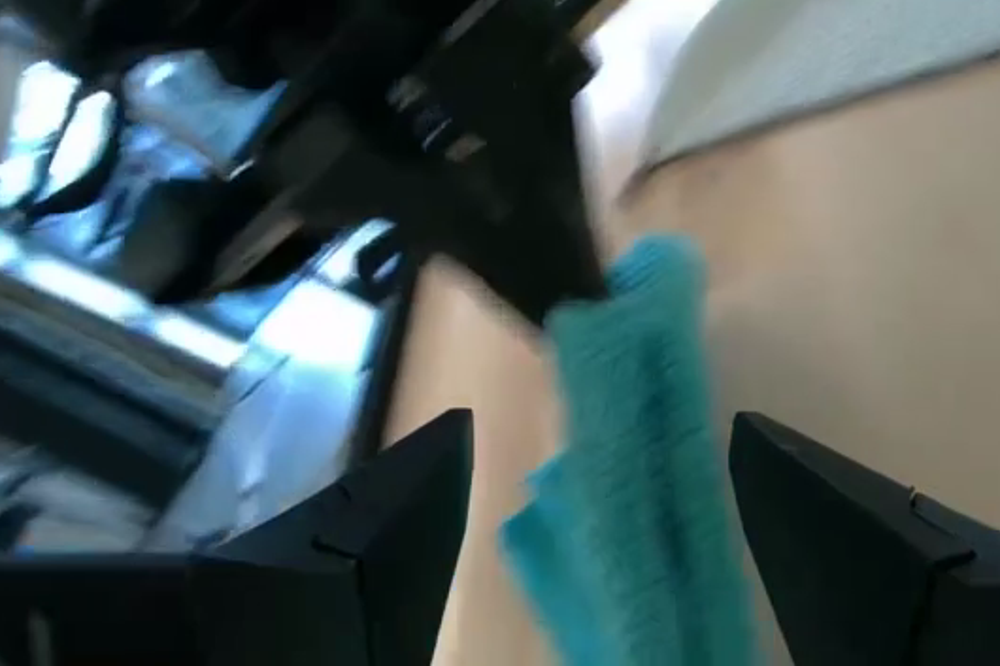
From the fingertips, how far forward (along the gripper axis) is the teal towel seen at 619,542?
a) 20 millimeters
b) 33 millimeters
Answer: a
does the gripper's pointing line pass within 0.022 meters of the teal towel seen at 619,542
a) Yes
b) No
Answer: b
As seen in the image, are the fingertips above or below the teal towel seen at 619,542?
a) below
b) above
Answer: b
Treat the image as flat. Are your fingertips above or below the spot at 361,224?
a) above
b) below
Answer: b
